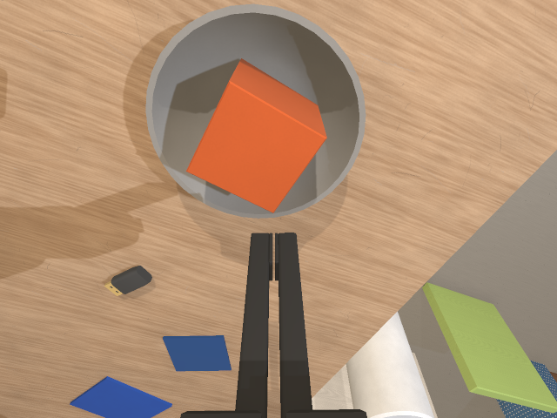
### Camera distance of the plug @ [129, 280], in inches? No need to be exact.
about 10 in

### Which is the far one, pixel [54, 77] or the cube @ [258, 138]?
pixel [54, 77]

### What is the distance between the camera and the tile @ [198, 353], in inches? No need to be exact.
about 13 in

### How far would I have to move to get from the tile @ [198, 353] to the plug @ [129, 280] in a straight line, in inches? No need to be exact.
about 5 in

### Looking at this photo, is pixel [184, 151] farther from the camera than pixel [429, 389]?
no

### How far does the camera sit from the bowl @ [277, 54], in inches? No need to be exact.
about 6 in

